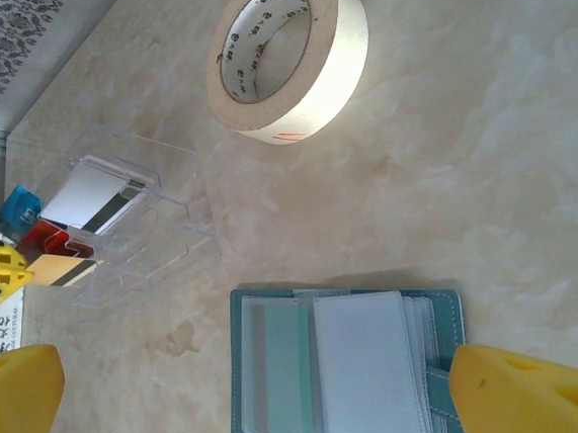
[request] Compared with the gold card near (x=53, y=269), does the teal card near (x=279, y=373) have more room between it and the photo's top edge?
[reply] yes
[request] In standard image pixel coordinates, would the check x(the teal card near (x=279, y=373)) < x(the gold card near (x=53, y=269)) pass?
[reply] no
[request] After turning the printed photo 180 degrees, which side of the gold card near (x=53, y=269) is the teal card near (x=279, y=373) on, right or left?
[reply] left
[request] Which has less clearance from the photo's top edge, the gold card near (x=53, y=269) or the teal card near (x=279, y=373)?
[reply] the gold card
